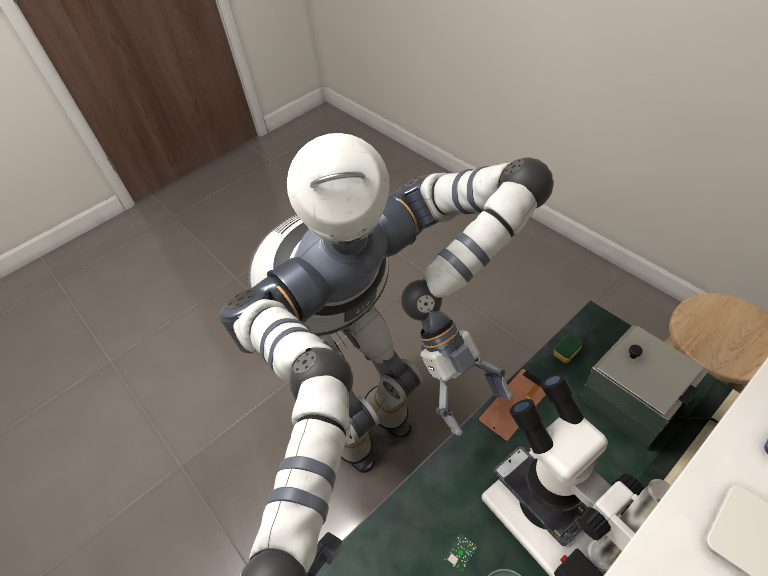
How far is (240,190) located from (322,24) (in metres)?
1.00

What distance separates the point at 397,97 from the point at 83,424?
2.05 m

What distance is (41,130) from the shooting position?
228.3cm

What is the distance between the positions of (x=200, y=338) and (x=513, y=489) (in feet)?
5.22

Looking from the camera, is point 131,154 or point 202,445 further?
point 131,154

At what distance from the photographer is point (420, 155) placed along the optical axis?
9.231 feet

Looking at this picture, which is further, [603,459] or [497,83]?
[497,83]

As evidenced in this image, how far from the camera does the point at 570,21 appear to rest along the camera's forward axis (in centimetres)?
176.2

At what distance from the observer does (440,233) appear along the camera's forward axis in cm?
242.4

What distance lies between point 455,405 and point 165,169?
1976 millimetres

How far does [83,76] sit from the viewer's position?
7.490ft

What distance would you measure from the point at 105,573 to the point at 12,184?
66.96 inches

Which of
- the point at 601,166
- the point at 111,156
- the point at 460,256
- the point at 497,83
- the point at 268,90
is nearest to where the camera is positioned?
the point at 460,256

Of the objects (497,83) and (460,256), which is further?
(497,83)

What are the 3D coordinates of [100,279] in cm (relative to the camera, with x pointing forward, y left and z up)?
(242.7, 131.0, 3.9)

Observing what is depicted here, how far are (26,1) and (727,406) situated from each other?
2.62 m

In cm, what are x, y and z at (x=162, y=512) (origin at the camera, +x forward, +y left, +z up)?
(171.7, 72.4, -73.3)

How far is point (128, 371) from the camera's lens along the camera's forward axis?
2.08 metres

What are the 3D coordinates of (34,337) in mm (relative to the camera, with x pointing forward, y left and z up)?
(2239, 1489, -211)

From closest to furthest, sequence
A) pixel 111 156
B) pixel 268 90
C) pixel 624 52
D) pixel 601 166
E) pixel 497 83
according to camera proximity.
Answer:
pixel 624 52
pixel 601 166
pixel 497 83
pixel 111 156
pixel 268 90

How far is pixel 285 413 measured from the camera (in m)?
1.91

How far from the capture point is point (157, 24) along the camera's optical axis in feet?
7.78

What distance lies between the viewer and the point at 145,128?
2.59 m
